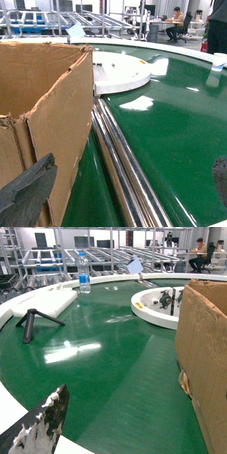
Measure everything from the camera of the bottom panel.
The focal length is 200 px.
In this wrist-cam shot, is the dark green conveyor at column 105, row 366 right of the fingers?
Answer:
no
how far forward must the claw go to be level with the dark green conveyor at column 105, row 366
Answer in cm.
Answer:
32.6
